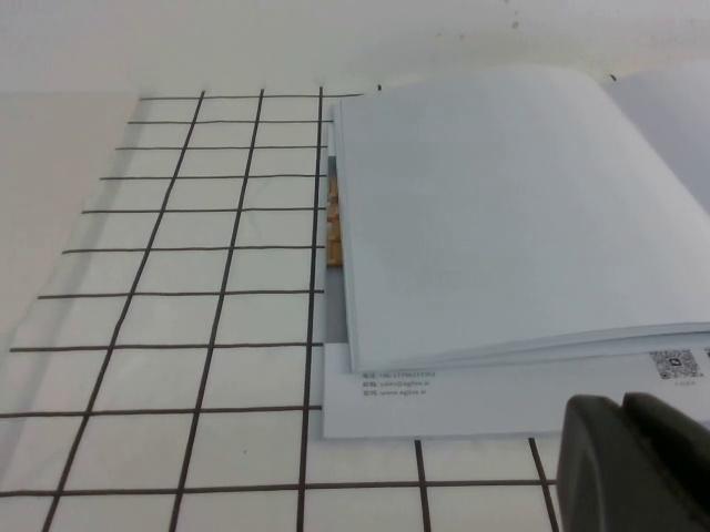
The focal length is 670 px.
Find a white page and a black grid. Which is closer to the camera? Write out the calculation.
White page: pixel (514, 221), depth ≈ 40.0 cm
Black grid: pixel (304, 407), depth ≈ 32.0 cm
Comparison: 32.0 < 40.0
Closer to the camera: black grid
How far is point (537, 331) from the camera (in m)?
0.331
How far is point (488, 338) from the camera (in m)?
0.332
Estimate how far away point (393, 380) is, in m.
0.330
